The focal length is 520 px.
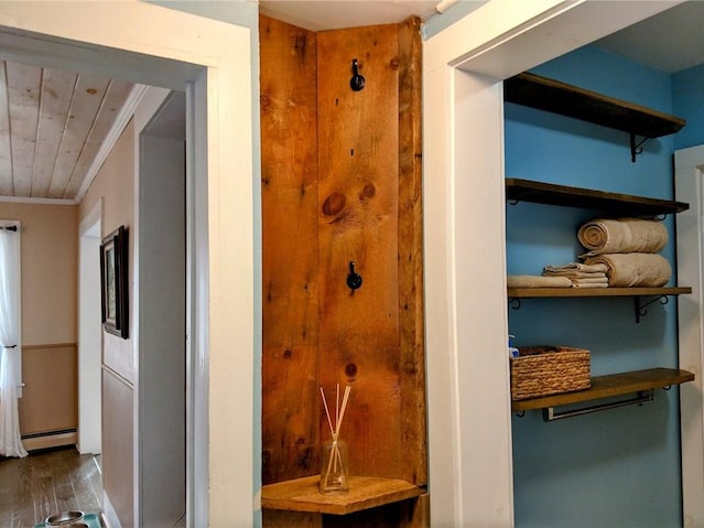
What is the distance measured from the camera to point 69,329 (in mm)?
4825

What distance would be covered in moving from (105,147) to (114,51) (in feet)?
7.15

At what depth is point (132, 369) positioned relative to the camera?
235cm

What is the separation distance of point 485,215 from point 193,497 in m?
0.93

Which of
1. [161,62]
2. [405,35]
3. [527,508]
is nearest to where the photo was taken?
[161,62]

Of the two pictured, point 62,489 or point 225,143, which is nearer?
point 225,143

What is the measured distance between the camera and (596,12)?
0.96m

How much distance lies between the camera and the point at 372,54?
52.1 inches

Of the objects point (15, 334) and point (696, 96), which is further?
point (15, 334)

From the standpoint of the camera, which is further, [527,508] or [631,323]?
[631,323]

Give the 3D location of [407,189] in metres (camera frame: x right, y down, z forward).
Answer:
(0.14, -0.19, 1.28)

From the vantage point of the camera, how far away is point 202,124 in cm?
113

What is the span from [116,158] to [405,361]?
2.18 metres

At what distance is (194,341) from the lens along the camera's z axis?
3.73ft

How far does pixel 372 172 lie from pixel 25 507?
357cm

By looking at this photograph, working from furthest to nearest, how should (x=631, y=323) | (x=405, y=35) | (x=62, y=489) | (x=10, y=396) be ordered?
1. (x=10, y=396)
2. (x=62, y=489)
3. (x=631, y=323)
4. (x=405, y=35)

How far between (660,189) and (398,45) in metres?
1.49

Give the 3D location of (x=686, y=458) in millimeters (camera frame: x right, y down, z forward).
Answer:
(1389, 804, 2142)

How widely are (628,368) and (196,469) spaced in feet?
5.49

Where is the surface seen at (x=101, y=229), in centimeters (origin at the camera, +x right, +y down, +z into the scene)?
(-156, -21, 323)

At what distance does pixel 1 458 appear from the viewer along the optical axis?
441 cm

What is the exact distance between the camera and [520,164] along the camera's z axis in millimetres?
1731

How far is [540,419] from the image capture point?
1.72 metres
